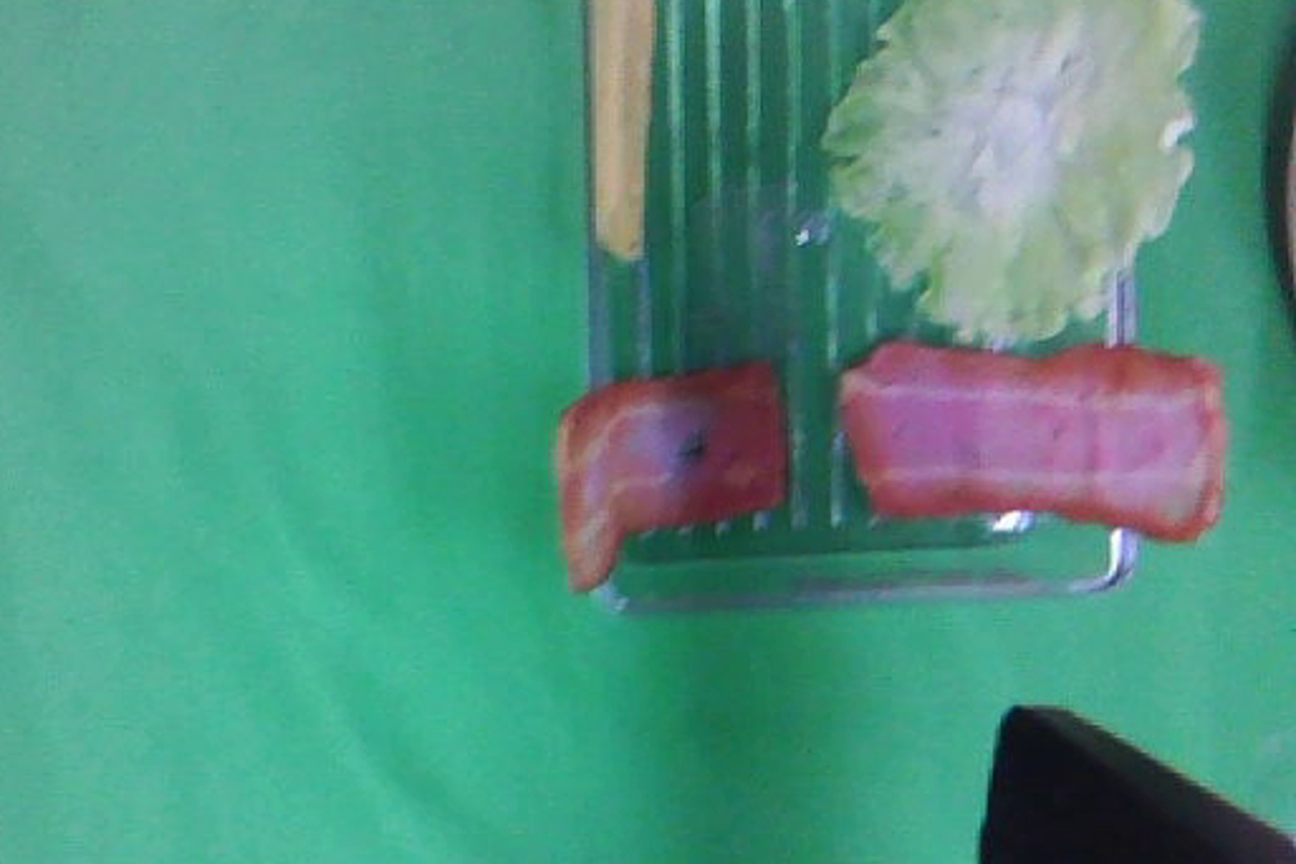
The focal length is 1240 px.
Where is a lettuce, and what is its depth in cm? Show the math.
Pixel: (1001, 145)
Edges: (827, 133), (1186, 133)
Size in pixels = 1186 - 827 = 359 px
Physical size: about 9.4 cm
Distance = focal length * physical size / size in pixels = 1240 * 9.4 / 359 = 32.5 cm
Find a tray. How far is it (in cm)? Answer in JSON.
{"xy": [754, 271], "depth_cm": 36.1}
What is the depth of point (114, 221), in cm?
37.0
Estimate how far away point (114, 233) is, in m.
0.371
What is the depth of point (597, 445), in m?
0.300
